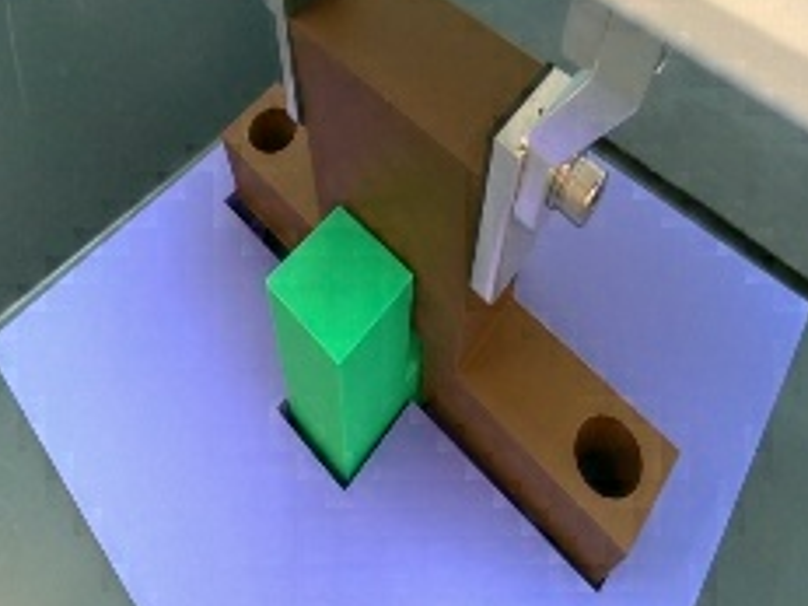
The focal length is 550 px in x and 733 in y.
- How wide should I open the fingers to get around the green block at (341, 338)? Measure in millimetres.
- ~42 mm
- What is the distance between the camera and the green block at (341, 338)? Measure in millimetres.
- ~145 mm
